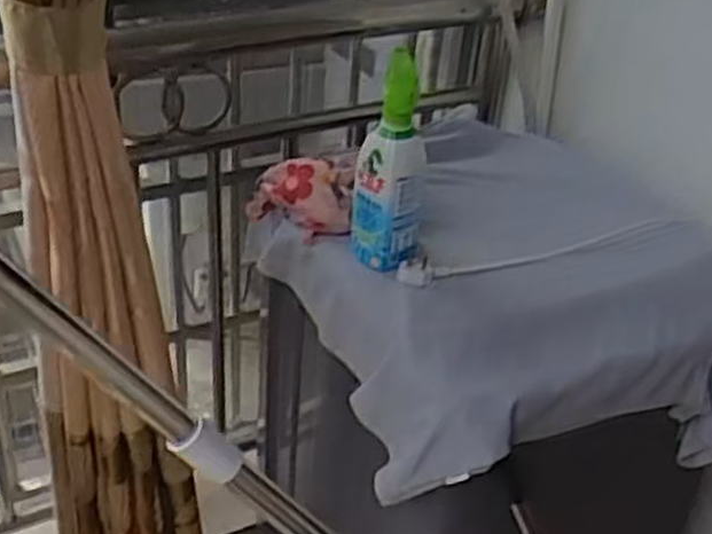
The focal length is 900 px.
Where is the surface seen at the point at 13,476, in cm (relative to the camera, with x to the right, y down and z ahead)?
(-66.0, 40.3, 171.6)

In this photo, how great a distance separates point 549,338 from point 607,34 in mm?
679

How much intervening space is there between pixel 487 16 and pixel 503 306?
0.692 metres

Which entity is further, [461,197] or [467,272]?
[461,197]

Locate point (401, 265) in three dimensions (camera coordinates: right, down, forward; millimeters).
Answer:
(52, -2, 1038)

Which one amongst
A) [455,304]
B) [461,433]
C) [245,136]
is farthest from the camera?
[245,136]

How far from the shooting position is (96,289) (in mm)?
1071

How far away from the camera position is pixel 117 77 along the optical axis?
4.092 ft

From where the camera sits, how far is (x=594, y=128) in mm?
1518

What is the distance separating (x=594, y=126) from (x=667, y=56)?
0.155 meters

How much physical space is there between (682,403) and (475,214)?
0.337 metres

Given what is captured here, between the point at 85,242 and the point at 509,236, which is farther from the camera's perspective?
the point at 509,236

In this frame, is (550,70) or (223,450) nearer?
(223,450)

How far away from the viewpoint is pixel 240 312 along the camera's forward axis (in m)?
1.813

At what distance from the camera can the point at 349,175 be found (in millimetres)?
1098

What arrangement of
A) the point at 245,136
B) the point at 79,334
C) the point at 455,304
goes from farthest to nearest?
the point at 245,136
the point at 455,304
the point at 79,334

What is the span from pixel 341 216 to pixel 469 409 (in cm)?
31.0

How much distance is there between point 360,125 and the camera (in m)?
1.476

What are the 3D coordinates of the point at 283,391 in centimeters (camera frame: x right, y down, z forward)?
(-13.9, 24.0, 173.8)

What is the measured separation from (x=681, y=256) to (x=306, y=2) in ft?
2.142

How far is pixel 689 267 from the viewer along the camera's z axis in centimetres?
112.2

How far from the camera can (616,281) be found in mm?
1082

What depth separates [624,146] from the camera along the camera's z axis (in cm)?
146.5
